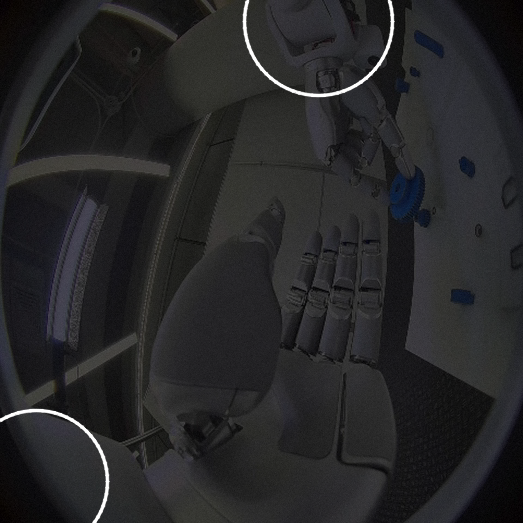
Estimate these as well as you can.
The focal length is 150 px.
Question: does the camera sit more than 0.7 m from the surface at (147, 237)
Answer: Yes

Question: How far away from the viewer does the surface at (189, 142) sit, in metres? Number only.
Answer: 1.51

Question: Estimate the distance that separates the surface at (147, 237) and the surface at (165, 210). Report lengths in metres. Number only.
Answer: 0.31

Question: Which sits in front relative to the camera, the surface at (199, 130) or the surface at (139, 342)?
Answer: surface at (139, 342)

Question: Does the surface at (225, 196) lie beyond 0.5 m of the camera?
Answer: Yes

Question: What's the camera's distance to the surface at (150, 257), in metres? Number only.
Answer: 1.29

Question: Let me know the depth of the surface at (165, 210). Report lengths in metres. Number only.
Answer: 1.38

